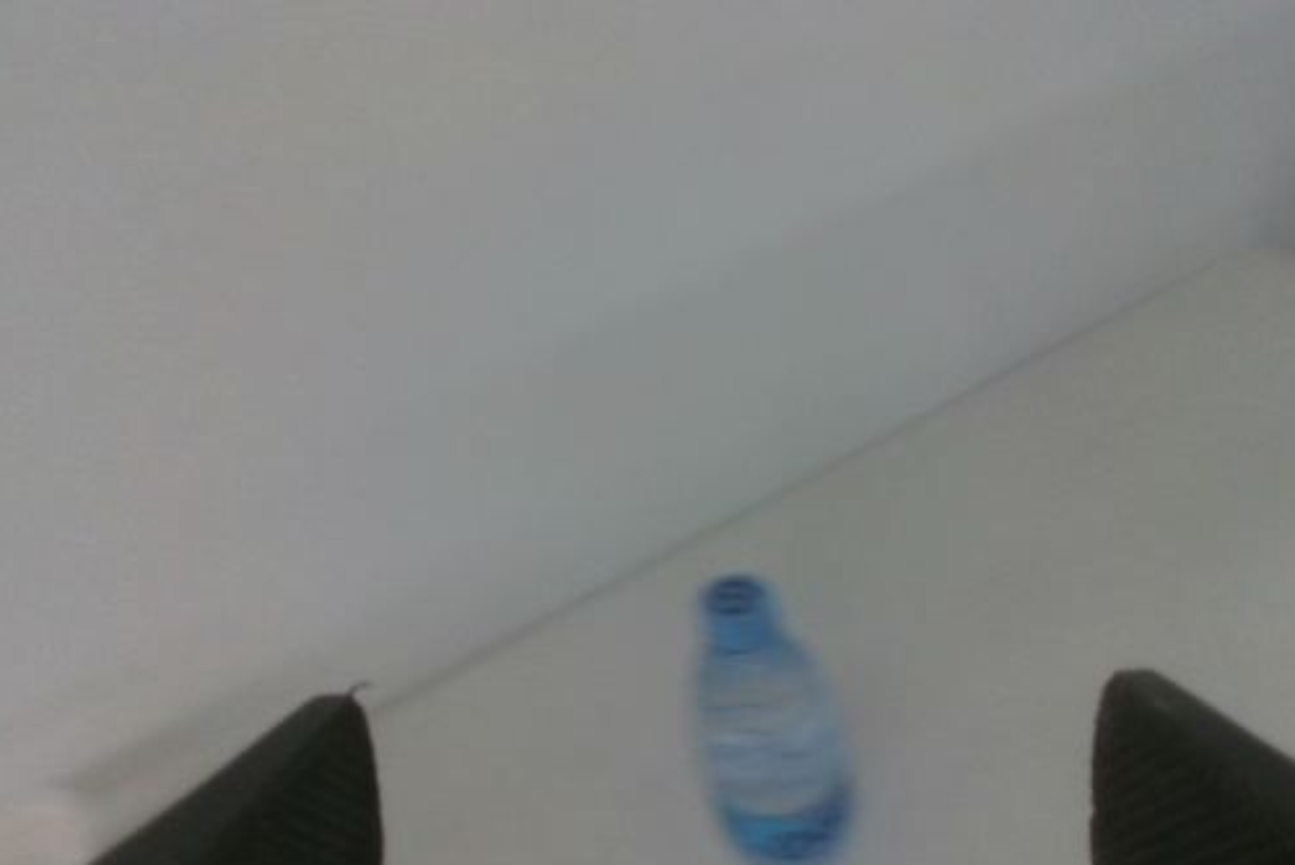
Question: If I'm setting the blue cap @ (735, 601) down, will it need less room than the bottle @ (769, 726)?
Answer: Yes

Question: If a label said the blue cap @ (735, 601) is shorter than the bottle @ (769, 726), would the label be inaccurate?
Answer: No

